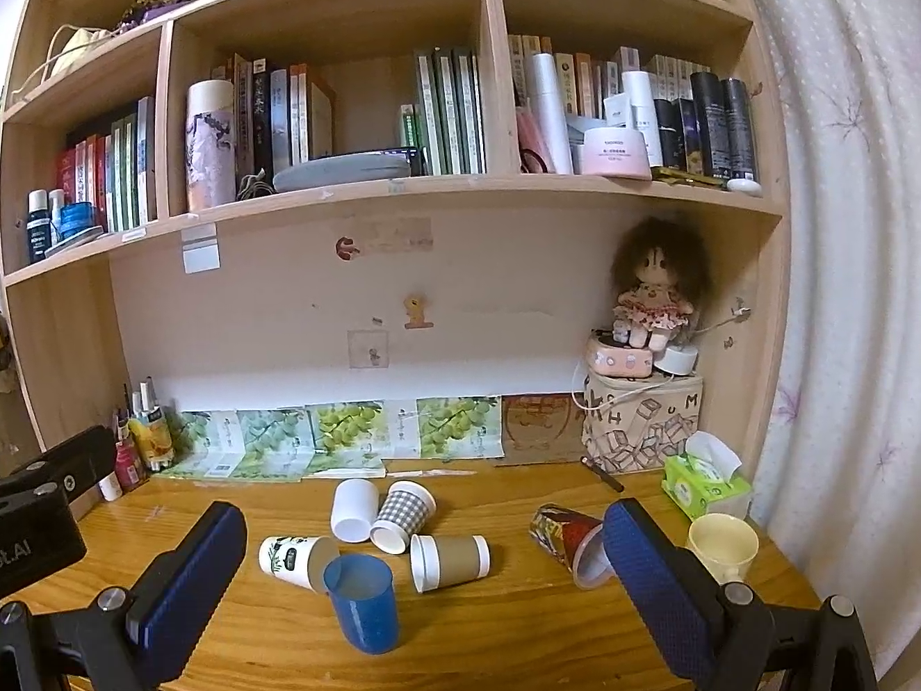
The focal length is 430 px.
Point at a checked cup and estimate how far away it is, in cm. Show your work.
Position in the image: (401, 516)
Opposite edges: (380, 507), (422, 528)
Apparent size = sqrt((422 - 380)**2 + (528 - 507)**2) = 47 px
Physical size ~ 6.3 cm
Distance = focal length * physical size / apparent size = 430 * 6.3 / 47 = 57.6 cm
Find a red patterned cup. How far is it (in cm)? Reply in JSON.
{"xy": [570, 543], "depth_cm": 44.3}
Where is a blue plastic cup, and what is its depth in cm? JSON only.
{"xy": [363, 605], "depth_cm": 34.3}
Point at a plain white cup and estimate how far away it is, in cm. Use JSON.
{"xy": [352, 509], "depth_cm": 55.7}
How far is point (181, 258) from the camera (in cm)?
70.1
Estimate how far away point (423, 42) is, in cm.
51.8
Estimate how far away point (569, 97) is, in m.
0.471
